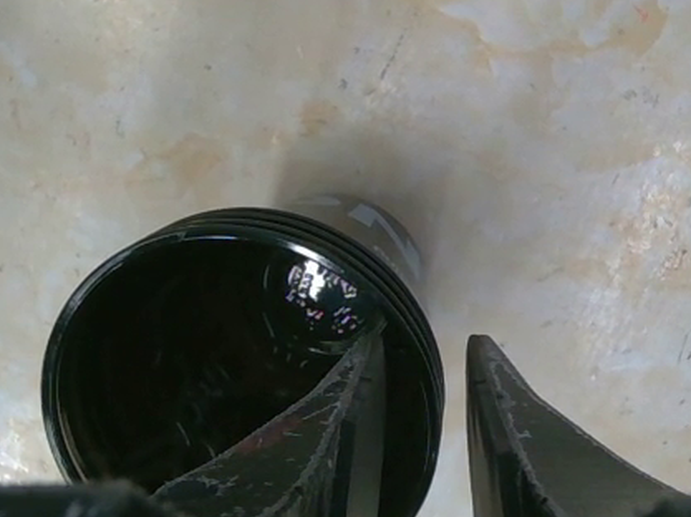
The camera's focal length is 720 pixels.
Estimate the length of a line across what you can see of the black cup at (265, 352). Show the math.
Real span ~ 8.3 cm
Edge pixels: (66, 304), (443, 395)
Apparent span = sqrt((443 - 66)**2 + (395 - 304)**2) = 388 px
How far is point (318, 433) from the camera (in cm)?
9.2
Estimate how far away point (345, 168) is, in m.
0.254
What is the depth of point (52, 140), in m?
0.259
